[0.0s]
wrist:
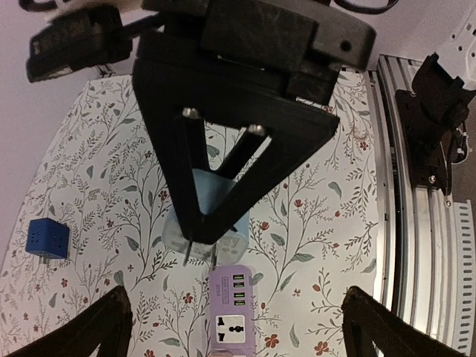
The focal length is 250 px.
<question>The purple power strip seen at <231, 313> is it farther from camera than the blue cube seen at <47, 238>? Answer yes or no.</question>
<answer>No.</answer>
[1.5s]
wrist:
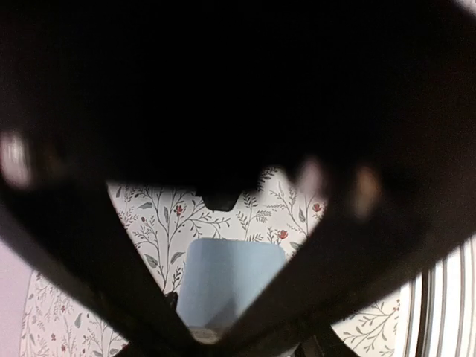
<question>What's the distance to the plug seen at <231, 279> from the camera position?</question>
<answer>0.080 m.</answer>
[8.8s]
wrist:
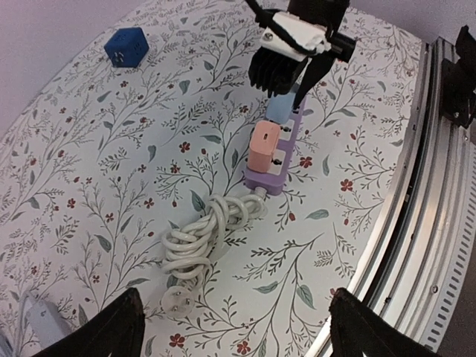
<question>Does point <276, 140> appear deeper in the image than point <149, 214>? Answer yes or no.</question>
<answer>No.</answer>
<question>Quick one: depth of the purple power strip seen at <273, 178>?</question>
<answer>0.292 m.</answer>
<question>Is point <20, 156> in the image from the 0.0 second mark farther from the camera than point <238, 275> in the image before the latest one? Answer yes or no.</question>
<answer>Yes.</answer>
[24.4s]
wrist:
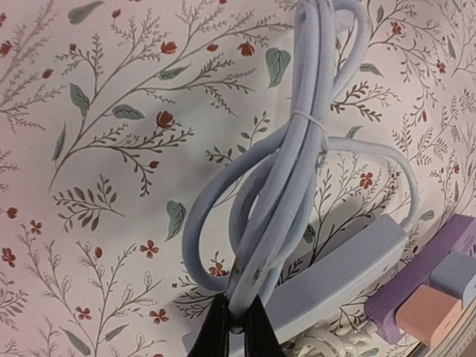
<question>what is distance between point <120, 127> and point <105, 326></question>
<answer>0.154 m.</answer>
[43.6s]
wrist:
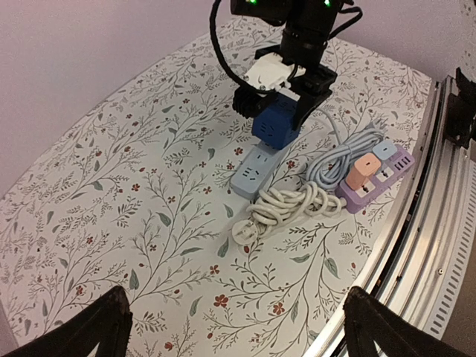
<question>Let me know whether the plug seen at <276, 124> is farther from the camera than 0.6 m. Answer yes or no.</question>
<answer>No.</answer>
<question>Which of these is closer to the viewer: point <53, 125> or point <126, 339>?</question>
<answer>Point <126, 339>.</answer>
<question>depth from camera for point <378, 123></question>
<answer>0.460 m.</answer>
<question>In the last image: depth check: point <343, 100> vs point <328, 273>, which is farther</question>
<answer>Point <343, 100>.</answer>
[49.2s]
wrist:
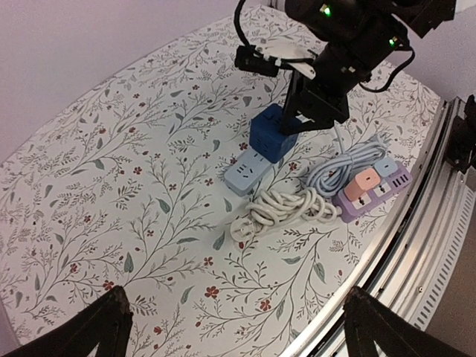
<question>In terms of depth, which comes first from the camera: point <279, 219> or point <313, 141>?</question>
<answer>Point <279, 219>.</answer>
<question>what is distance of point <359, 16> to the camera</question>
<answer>0.178 m.</answer>
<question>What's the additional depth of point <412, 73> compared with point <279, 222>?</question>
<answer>0.255 m.</answer>
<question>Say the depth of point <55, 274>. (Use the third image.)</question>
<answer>0.286 m.</answer>
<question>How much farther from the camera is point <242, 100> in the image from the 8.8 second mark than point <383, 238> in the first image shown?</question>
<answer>0.081 m.</answer>
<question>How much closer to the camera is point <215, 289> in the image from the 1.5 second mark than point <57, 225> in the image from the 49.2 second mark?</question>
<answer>0.309 m.</answer>
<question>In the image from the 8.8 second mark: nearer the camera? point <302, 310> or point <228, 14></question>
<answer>Point <302, 310>.</answer>
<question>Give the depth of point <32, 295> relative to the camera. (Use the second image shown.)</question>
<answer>0.404 m.</answer>
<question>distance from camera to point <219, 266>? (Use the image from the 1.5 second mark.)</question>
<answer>0.086 m.</answer>
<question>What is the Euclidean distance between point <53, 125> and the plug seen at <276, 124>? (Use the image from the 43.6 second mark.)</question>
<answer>0.553 m.</answer>
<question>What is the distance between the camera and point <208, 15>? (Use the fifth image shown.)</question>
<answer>0.734 m.</answer>
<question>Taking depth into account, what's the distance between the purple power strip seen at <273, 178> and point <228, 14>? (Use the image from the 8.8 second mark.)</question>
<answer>0.421 m.</answer>
